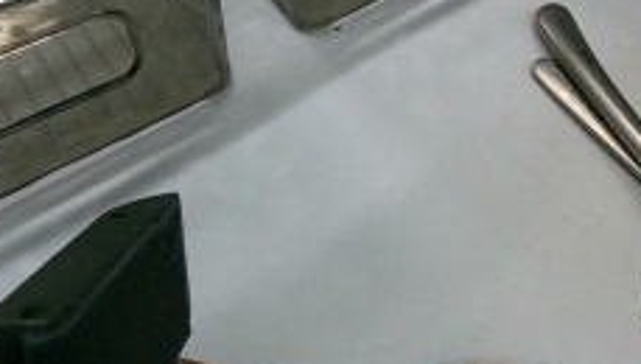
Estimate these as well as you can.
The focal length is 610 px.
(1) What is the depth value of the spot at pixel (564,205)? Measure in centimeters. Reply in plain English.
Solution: The camera sees the spot at pixel (564,205) at a depth of 22.1 centimeters.
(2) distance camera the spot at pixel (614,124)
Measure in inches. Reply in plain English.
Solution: Looking through the camera, the spot at pixel (614,124) is about 9.0 inches away.
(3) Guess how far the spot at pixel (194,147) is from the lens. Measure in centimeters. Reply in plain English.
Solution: In this image, the depth of the spot at pixel (194,147) is roughly 23.3 centimeters.
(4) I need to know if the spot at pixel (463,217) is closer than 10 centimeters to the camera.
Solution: No
